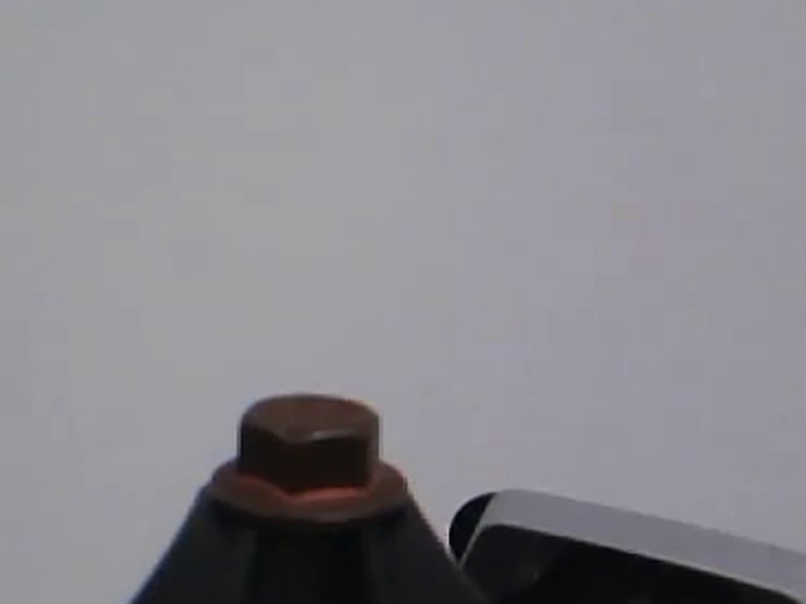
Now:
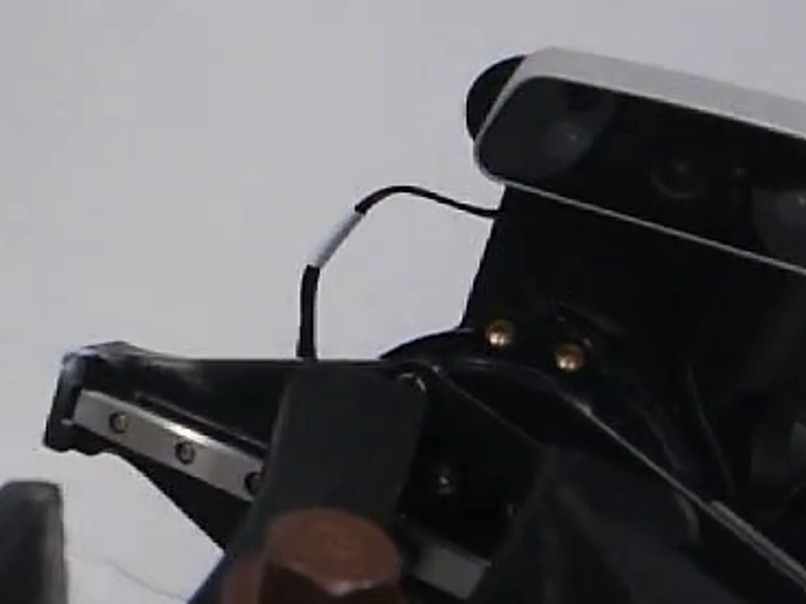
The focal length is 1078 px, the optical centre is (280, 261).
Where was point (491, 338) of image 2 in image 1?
moved
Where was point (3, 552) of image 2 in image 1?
on the gripper
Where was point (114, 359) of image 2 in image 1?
moved
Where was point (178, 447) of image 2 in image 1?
moved
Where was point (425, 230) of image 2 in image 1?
hidden
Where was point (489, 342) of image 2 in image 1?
moved
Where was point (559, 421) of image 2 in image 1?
moved
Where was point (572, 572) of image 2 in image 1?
on the gripper
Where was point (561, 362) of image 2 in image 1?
moved
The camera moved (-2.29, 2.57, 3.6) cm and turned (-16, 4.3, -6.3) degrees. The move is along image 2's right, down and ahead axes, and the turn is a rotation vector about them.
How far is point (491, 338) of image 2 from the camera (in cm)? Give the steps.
Same point in image 1: it moved, so can't triangulate
Estimated depth ≈ 19.1 cm
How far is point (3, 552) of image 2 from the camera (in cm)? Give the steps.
Same point in image 1: it moves with the camera, so can't triangulate
Estimated depth ≈ 9.8 cm
